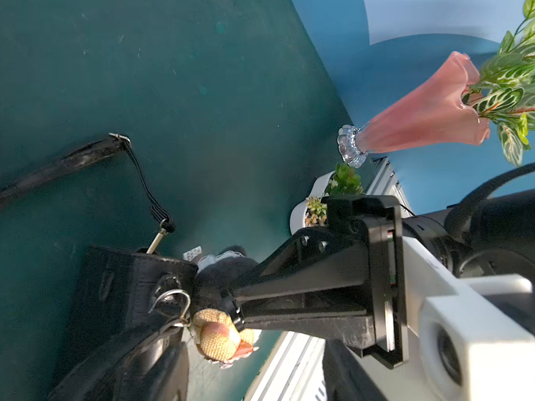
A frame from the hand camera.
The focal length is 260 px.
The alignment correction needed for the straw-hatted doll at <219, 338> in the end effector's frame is 2 cm to the left and 5 cm down.
